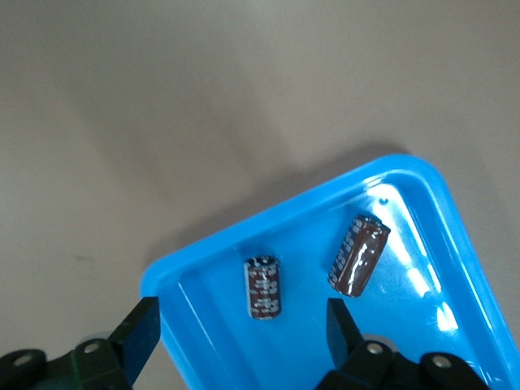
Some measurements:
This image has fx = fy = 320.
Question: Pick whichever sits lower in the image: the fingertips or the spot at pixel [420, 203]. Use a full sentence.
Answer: In the image, the fingertips appear lower than the spot at pixel [420, 203].

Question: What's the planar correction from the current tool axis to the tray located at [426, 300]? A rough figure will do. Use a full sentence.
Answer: Aligning the claw with the tray located at [426, 300] in the gripper's own frame takes 0.15 metres right and 0.03 metres down.

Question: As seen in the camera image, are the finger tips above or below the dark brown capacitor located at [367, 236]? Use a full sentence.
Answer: In the camera image, the finger tips are below the dark brown capacitor located at [367, 236].

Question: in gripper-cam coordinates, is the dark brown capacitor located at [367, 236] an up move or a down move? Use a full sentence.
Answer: As shown by the wrist cam, the gripper reaches the dark brown capacitor located at [367, 236] in aim by moving up.

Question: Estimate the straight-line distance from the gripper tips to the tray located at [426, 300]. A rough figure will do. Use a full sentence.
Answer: The gap between the jaw tips and the tray located at [426, 300] is about 0.18 metres.

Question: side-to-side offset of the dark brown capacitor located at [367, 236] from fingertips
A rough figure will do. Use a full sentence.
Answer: The lateral shift required before the jaws line up with the dark brown capacitor located at [367, 236] is 0.09 metres right.

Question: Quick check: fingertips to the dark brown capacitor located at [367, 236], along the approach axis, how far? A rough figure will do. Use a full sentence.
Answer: The forward offset of the dark brown capacitor located at [367, 236] from the gripper's fingertips along the tool axis is 0.08 metres.

